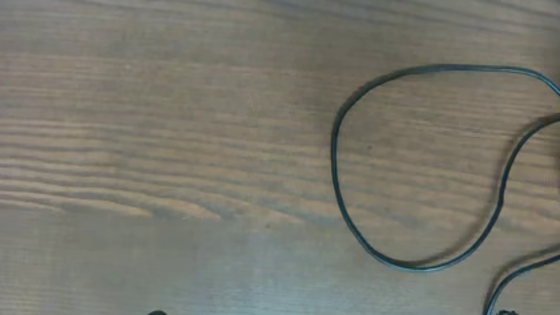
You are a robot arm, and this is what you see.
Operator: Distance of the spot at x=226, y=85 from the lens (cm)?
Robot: 41.0 centimeters
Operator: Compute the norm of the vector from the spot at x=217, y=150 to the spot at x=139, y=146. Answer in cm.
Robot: 7.0 centimeters
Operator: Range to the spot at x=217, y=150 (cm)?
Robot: 39.9 centimeters
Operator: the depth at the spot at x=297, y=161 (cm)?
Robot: 39.0 centimeters
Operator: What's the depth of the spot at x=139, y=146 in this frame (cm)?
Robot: 40.5 centimeters
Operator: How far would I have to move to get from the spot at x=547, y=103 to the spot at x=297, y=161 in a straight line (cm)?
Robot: 24.2 centimeters
